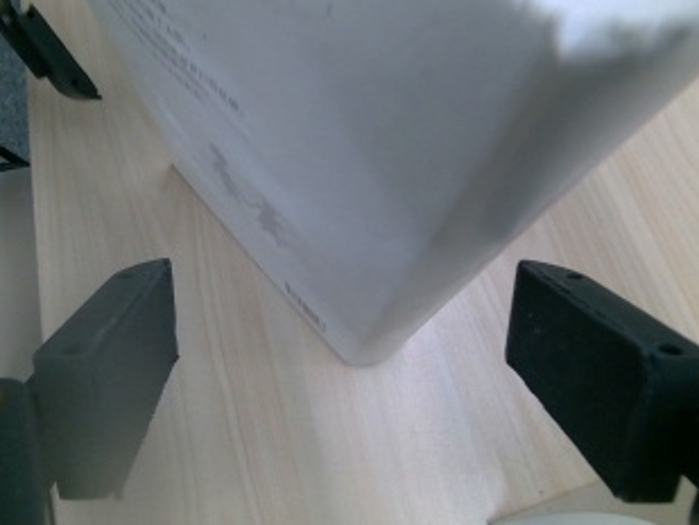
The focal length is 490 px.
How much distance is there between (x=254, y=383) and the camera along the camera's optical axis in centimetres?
23.0

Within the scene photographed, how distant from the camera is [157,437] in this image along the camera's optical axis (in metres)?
0.217

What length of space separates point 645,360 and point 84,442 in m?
0.079

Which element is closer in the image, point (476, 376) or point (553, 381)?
point (553, 381)

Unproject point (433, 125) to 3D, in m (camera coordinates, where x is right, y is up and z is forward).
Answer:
(0.012, 0.019, 0.071)

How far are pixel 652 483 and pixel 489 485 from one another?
16.4 centimetres

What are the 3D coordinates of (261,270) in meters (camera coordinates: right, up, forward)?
(-0.046, -0.004, 0.248)

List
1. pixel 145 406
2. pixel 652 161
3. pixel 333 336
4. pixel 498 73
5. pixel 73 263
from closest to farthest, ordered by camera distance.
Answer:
1. pixel 498 73
2. pixel 145 406
3. pixel 333 336
4. pixel 73 263
5. pixel 652 161

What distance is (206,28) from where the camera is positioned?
0.339ft

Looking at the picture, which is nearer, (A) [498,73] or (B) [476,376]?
(A) [498,73]

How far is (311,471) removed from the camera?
0.219 metres

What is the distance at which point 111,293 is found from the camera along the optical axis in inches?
3.23

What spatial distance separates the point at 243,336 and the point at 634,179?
230 millimetres

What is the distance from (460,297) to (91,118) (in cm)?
22.7

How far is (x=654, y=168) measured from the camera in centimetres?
29.2

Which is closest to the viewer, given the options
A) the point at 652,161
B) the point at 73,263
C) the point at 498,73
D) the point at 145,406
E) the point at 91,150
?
the point at 498,73

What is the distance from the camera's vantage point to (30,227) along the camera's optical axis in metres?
0.324

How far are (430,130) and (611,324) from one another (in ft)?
0.133

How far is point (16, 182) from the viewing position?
0.340 m

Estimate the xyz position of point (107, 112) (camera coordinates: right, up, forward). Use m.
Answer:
(-0.140, 0.087, 0.269)

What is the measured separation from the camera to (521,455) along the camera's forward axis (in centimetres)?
23.2

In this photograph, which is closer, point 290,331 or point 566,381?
point 566,381
